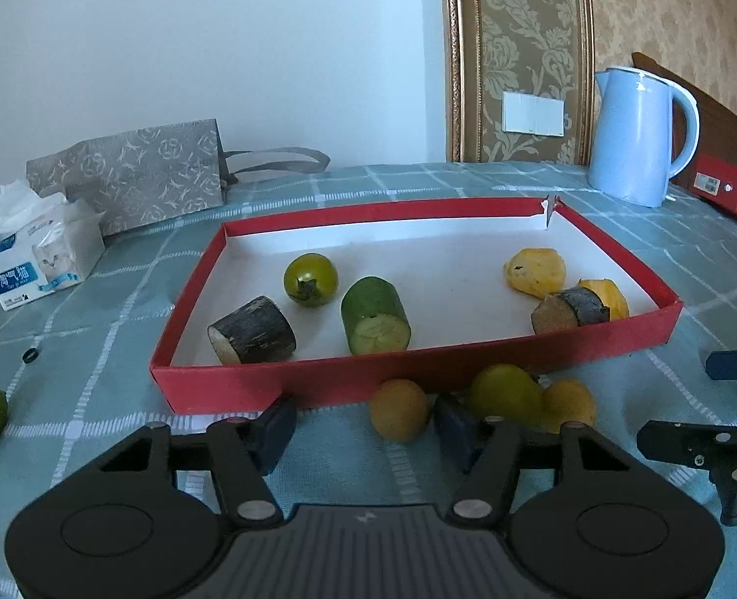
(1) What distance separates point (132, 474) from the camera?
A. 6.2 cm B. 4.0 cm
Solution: A.
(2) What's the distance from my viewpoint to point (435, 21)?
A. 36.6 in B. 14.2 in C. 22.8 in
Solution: C.
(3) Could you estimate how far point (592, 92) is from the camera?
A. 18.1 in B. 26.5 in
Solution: B.
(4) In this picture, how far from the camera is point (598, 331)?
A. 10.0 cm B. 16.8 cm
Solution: B.
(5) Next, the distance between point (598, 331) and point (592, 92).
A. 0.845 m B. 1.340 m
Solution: A.
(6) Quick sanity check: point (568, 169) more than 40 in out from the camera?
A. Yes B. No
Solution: B.
